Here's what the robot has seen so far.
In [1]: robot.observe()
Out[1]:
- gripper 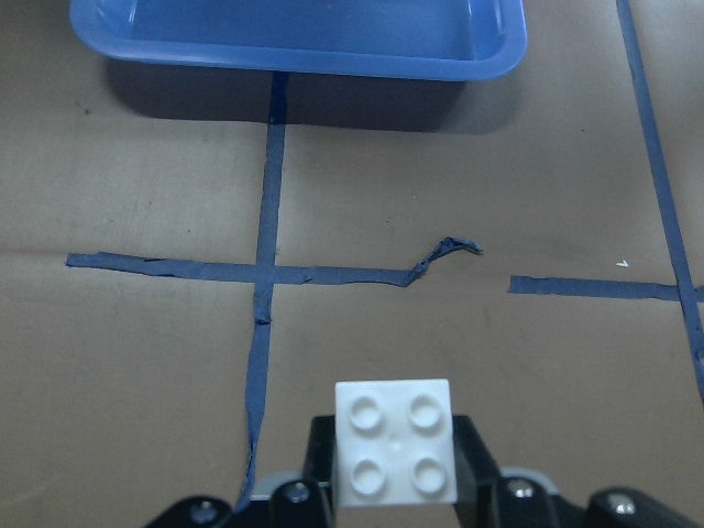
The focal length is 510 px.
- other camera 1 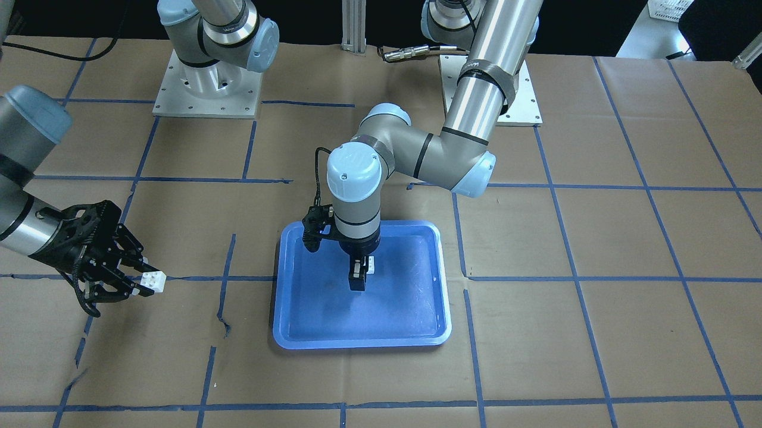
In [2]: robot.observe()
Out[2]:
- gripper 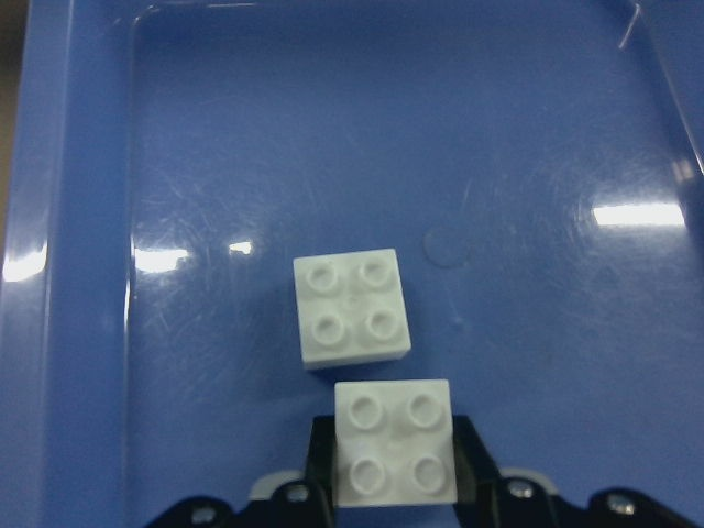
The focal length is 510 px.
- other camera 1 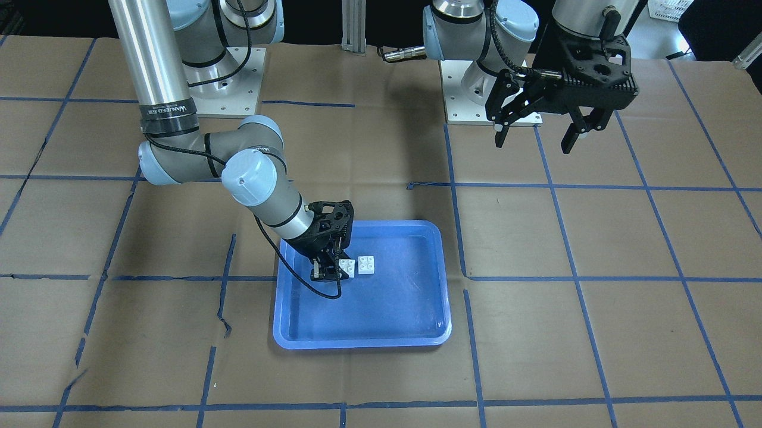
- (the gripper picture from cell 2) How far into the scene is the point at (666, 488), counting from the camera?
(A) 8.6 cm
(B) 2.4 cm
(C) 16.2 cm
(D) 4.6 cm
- C
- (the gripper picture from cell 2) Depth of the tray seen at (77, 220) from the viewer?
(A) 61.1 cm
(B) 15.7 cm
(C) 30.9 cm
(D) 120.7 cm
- B
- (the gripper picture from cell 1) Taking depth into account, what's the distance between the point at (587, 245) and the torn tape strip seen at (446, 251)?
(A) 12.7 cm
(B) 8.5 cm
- B
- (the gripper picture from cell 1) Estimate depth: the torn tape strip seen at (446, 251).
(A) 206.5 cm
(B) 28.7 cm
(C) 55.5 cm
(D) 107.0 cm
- B
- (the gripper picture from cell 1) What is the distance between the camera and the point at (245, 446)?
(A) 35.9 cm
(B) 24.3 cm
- B
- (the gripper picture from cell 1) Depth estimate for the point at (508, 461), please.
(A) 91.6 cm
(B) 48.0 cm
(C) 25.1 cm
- C
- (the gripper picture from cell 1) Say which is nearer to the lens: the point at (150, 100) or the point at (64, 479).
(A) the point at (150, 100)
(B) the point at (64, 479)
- B
